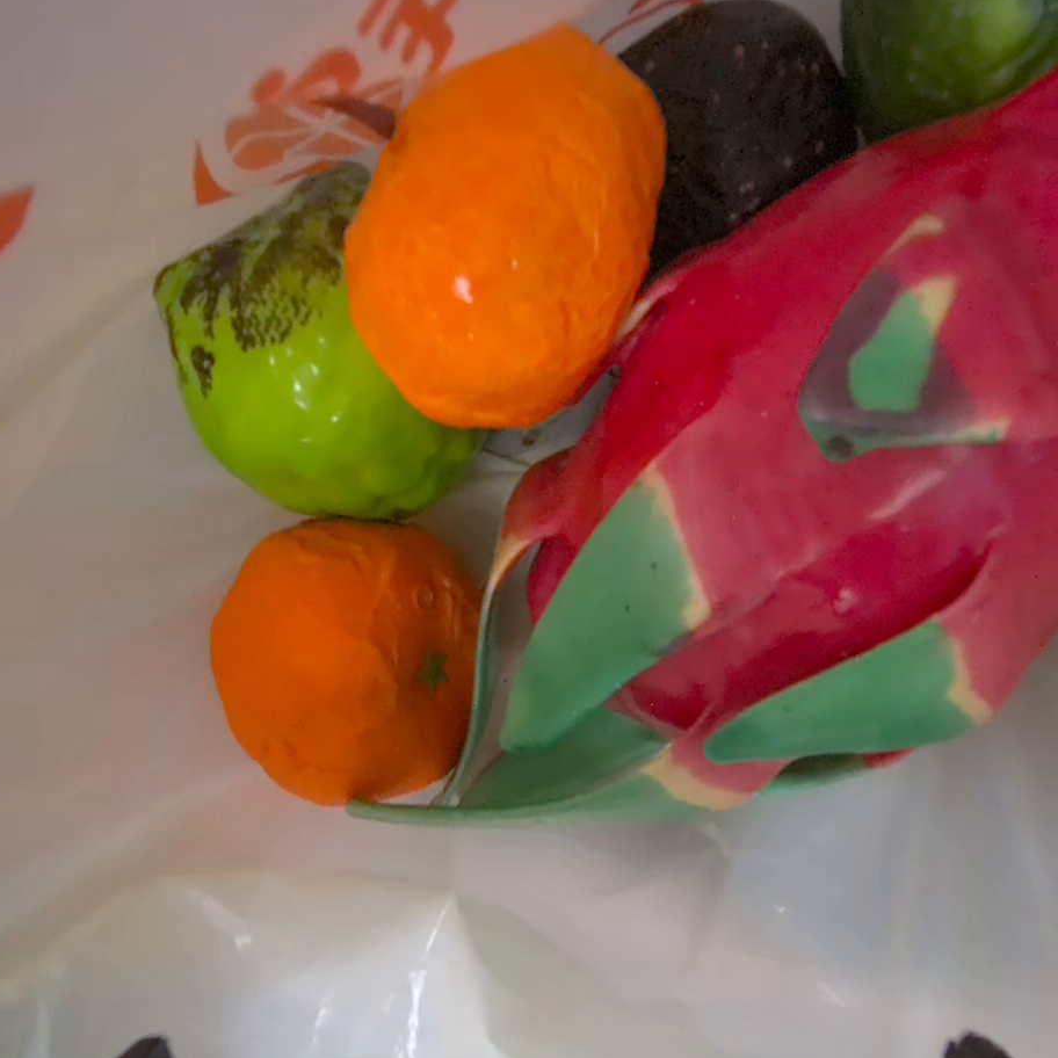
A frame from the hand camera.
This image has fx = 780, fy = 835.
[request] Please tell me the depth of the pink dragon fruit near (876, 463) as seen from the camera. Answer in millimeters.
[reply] 101 millimeters
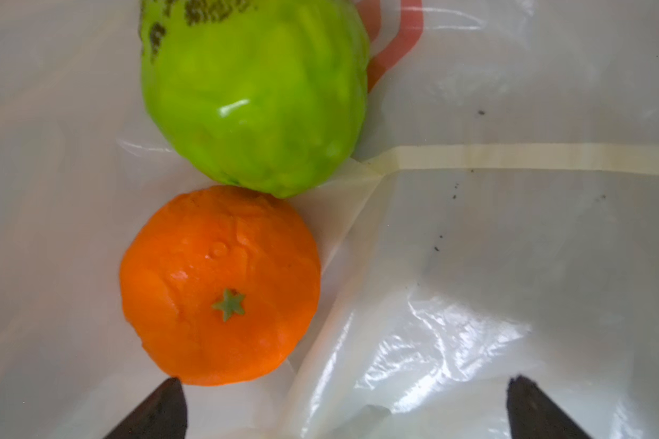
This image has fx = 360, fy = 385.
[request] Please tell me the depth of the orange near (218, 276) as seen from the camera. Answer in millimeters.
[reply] 119 millimeters
